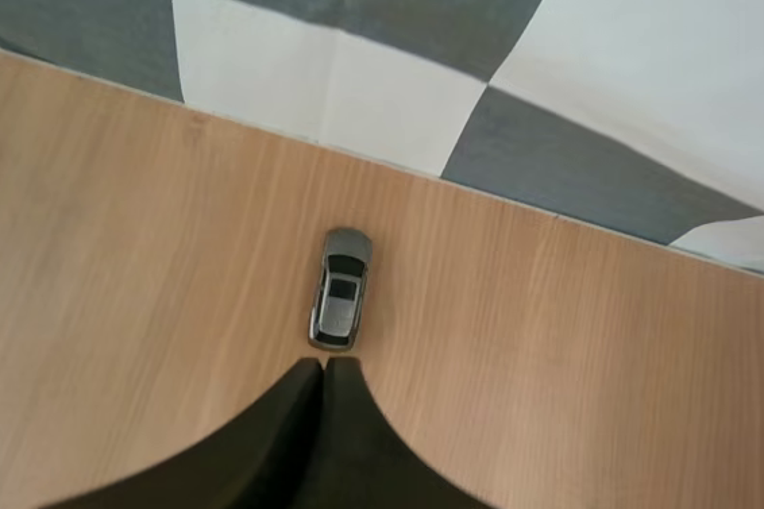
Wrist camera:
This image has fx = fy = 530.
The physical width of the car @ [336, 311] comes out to 2.4 centimetres.
